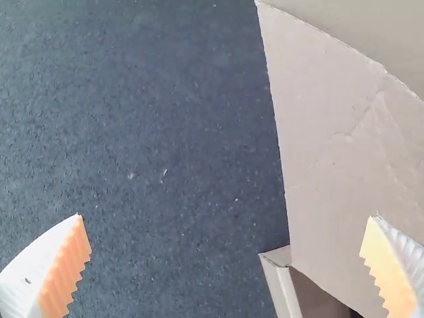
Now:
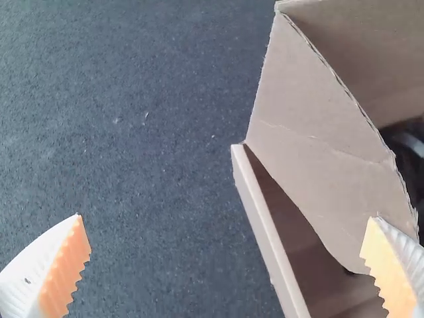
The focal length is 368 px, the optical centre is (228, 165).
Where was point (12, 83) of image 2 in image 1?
[15, 119]
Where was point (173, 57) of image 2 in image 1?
[195, 106]
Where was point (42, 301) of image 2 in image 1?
on the gripper
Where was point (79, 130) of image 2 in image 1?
[89, 183]
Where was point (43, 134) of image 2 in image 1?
[50, 183]
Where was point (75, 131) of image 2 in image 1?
[85, 183]
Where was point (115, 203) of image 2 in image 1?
[130, 265]
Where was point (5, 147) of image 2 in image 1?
[8, 191]
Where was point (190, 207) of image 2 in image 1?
[210, 274]
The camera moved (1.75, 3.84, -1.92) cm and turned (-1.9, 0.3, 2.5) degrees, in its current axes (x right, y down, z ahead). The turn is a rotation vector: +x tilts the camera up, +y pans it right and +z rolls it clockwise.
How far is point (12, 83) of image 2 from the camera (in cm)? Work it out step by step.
Match in image 1: (15, 119)
Lens distortion: too large to triangulate
Depth by eye ~ 28.8 cm
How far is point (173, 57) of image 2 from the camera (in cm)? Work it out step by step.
Match in image 1: (195, 106)
Lens distortion: too large to triangulate
Depth by eye ~ 29.5 cm
